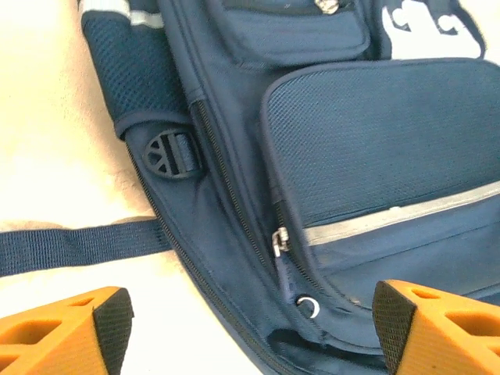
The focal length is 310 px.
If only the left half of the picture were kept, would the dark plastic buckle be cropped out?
No

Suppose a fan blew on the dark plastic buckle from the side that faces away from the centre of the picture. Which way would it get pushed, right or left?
Right

